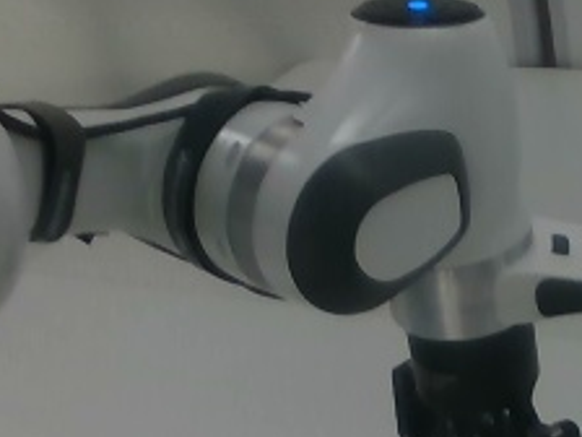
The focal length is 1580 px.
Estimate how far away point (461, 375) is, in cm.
89.3
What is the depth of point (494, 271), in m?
0.854
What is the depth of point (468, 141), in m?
0.808
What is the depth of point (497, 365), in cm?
89.3
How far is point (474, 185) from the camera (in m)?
0.822
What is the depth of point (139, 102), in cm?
81.5
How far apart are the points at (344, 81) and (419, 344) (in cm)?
17.4
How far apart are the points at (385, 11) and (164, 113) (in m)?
0.125
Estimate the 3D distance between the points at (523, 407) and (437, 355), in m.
0.064
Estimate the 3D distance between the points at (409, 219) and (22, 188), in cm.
20.4
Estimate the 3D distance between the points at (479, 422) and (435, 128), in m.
0.212
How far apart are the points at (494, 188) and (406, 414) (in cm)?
21.1
